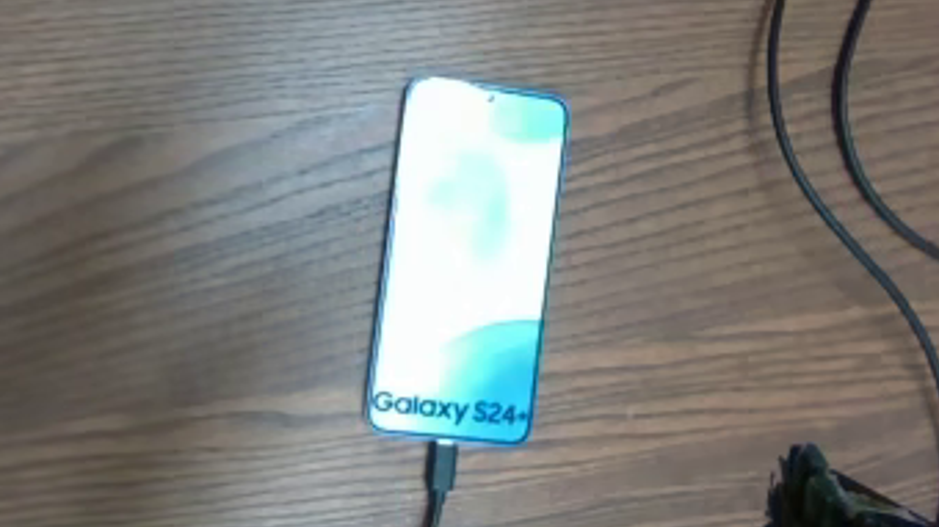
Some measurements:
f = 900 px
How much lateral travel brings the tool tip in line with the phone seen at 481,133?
For the phone seen at 481,133: 5.7 centimetres right.
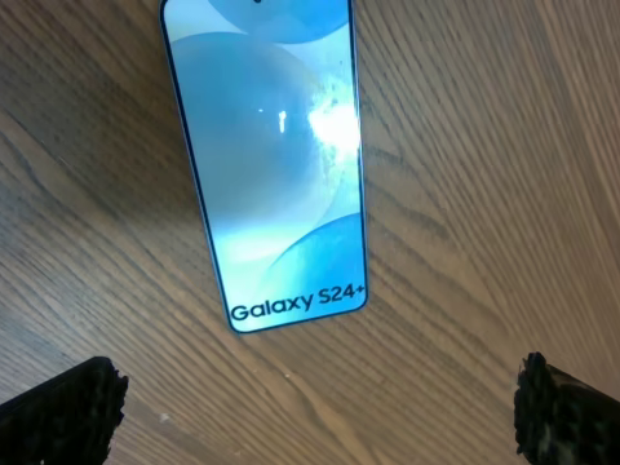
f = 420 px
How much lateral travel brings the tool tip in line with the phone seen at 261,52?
For the phone seen at 261,52: 2.5 centimetres left.
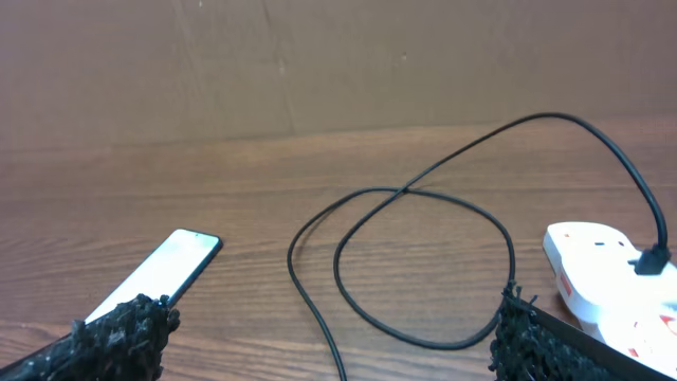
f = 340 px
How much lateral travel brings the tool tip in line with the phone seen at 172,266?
For the phone seen at 172,266: 18.3 centimetres left.
